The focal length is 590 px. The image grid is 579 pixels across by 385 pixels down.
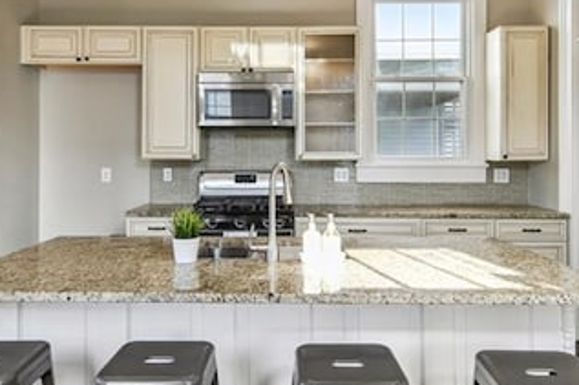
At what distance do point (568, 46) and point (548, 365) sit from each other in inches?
119

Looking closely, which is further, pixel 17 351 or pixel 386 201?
pixel 386 201

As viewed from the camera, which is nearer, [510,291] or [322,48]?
[510,291]

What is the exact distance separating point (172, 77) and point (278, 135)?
3.12 feet

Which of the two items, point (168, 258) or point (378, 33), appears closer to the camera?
point (168, 258)

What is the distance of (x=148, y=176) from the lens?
15.4 ft

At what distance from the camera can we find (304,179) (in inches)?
187

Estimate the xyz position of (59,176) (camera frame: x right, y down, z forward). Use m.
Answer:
(-1.84, -0.13, 4.67)

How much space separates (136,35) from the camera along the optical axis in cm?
433

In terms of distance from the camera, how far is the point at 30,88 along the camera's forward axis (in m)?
4.46

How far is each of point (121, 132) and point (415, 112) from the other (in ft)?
7.78

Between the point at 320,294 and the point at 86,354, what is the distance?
909mm

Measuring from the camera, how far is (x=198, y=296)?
1.60 m

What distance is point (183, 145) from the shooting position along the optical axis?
14.3 ft

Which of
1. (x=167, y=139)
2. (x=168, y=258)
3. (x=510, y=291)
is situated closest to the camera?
(x=510, y=291)

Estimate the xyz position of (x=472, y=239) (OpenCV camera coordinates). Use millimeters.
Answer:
(820, 213, 2661)

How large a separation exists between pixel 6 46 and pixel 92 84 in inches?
29.3

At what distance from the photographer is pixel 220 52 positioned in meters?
4.32

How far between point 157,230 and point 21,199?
1.10 metres

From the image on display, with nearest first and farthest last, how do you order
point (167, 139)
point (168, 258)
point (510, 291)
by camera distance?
1. point (510, 291)
2. point (168, 258)
3. point (167, 139)

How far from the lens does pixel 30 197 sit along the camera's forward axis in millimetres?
4485

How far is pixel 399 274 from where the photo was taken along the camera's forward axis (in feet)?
6.15

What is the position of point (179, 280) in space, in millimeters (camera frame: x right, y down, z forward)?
(-335, 266, 1785)
